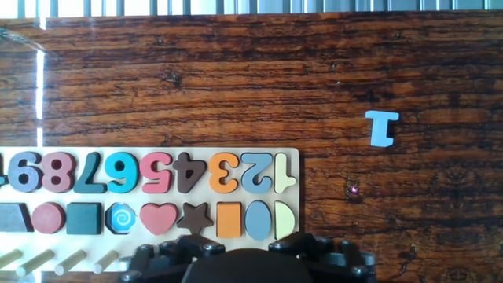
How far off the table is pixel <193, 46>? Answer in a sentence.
It's 0 mm up.

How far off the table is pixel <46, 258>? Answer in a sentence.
It's 20 mm up.

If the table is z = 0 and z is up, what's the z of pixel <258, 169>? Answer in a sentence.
It's 15 mm up.

